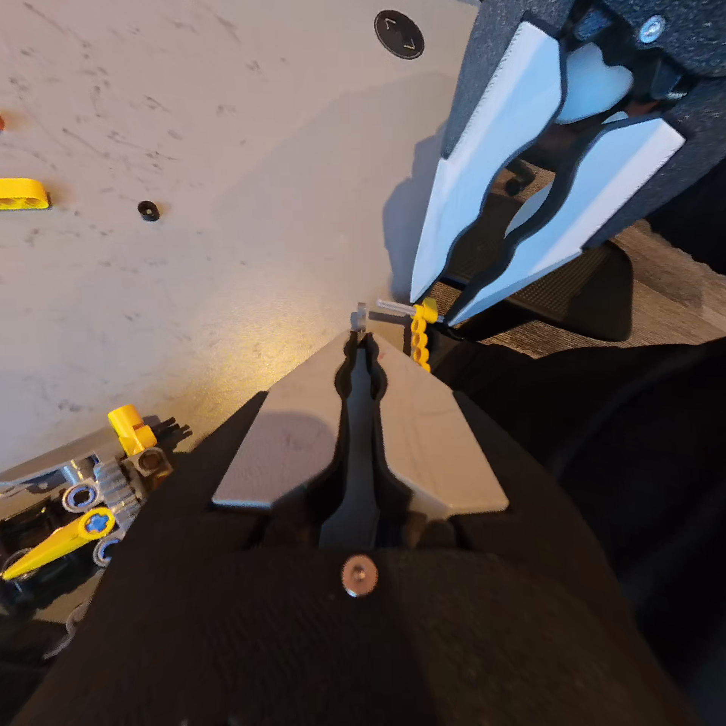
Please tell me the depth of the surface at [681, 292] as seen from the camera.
53.3 inches.
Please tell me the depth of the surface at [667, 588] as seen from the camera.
4.6 inches.
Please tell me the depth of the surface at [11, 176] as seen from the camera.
4.9 inches.
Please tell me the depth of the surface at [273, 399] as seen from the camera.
3.6 inches.
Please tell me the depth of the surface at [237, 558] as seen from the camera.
2.0 inches.
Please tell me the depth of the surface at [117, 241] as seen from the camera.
5.2 inches.
